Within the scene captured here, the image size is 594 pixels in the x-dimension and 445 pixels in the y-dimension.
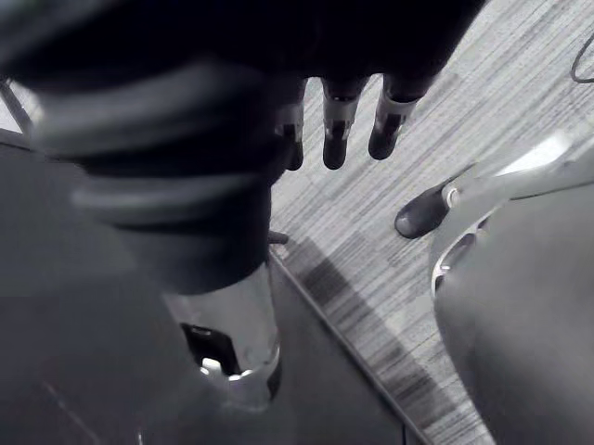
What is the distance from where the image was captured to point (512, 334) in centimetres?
10.0

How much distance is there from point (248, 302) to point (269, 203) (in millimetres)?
30

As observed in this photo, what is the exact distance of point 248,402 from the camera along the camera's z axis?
0.111 metres

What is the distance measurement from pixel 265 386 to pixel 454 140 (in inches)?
23.64

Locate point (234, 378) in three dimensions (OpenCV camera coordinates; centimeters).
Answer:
(-1.9, 5.1, 9.8)

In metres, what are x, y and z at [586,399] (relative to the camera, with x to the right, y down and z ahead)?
(0.081, 0.046, 0.074)

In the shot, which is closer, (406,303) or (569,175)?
(569,175)

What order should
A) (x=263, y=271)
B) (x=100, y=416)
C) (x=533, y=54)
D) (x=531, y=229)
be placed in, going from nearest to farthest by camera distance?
(x=263, y=271), (x=100, y=416), (x=531, y=229), (x=533, y=54)

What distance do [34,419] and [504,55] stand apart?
767mm

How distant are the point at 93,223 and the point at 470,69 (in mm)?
677

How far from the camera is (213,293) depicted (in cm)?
7.0

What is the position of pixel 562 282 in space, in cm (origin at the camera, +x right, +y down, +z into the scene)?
(9.3, 1.7, 9.4)

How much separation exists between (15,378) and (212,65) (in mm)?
116

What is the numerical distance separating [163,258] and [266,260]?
2.7cm

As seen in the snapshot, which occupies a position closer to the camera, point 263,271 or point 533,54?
point 263,271

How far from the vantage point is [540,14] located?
509 millimetres

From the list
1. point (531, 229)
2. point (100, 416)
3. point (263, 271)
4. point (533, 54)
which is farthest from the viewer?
point (533, 54)

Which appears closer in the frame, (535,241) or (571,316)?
(571,316)

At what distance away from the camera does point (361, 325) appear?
592 millimetres

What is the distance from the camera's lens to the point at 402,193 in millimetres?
575

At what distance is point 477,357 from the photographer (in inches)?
4.46

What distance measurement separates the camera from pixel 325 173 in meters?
0.628

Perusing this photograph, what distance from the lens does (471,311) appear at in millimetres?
123
